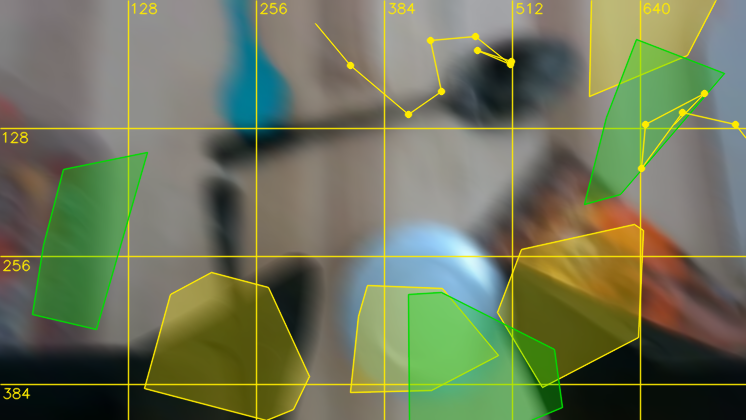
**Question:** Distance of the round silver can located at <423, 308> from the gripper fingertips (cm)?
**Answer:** 1.4 centimetres.

